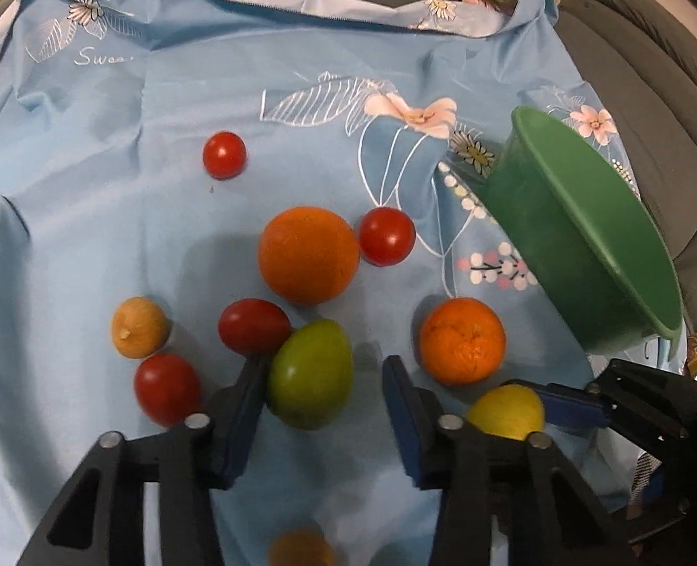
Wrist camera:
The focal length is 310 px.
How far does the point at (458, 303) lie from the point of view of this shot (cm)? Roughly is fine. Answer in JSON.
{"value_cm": 13}

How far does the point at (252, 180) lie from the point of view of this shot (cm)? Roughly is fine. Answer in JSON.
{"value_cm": 18}

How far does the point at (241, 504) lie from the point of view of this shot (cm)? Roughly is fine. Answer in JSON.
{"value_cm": 10}

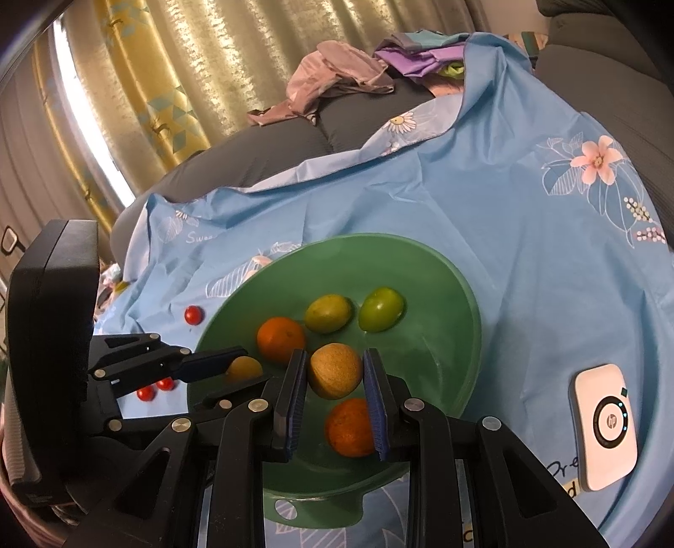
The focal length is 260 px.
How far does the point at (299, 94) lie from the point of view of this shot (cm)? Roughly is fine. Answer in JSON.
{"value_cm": 47}

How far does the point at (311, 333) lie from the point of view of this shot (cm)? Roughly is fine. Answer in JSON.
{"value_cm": 25}

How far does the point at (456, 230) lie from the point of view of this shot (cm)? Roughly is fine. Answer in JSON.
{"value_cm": 30}

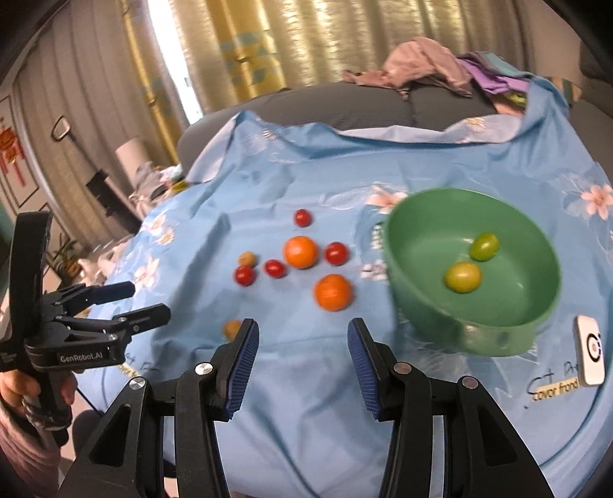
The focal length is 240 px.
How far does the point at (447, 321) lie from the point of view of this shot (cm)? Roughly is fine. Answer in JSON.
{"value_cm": 14}

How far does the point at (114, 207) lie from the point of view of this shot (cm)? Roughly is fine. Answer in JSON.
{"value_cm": 106}

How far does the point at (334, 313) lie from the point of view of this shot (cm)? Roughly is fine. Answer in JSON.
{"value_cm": 25}

